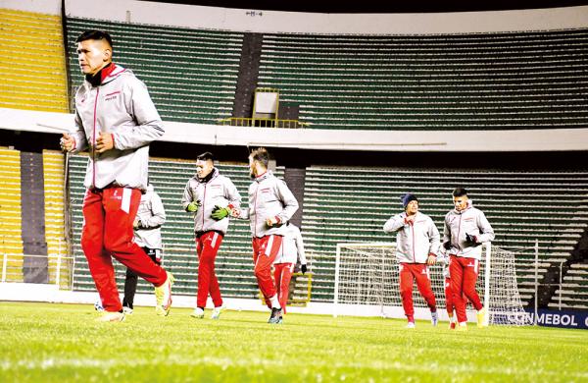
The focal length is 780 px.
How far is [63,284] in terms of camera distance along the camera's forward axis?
71.9 ft

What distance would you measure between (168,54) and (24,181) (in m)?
7.64

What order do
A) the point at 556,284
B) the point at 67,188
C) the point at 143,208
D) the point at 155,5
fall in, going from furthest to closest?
the point at 155,5 → the point at 67,188 → the point at 556,284 → the point at 143,208

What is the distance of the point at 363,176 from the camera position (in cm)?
2764

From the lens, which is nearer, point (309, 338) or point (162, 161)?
point (309, 338)

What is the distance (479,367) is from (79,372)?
2026 millimetres

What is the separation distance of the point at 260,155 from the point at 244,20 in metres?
22.2

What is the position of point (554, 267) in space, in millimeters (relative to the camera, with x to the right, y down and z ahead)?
(7625, 2226, 22797)

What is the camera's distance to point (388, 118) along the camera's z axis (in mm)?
28000

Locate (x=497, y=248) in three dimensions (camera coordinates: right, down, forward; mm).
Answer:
(5244, 1479, 20062)

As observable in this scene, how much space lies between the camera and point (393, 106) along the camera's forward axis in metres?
28.3

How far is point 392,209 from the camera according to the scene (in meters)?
26.3

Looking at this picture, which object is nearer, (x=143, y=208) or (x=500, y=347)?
(x=500, y=347)

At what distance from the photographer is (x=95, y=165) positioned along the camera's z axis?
20.1 ft

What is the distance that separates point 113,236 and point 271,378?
349cm

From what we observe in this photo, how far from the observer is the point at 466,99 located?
2767 cm

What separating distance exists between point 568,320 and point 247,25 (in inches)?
701

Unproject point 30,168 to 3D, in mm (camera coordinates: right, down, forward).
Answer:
(-8842, -774, 26141)

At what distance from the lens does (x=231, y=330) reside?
692 centimetres

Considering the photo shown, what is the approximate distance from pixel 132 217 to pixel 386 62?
2449 centimetres

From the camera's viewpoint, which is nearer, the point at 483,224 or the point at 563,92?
the point at 483,224

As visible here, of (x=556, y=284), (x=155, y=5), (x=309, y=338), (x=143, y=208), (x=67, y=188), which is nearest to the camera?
(x=309, y=338)

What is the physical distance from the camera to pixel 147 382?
255 centimetres
